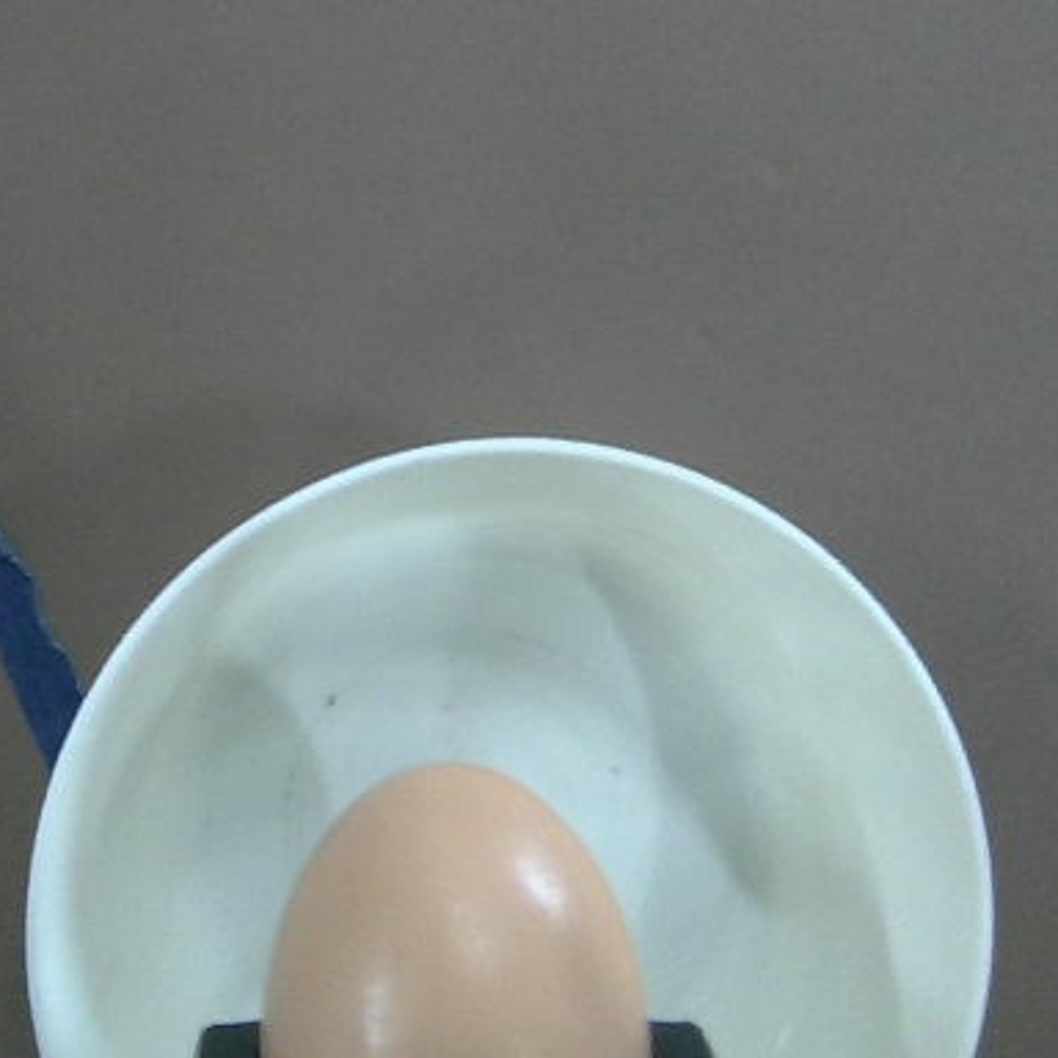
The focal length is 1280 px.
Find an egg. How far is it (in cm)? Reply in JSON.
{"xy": [455, 927], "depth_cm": 15.1}
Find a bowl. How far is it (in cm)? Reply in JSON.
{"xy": [585, 618], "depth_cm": 20.3}
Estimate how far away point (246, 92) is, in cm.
21.3
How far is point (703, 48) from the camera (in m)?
0.215
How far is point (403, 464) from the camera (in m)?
0.164
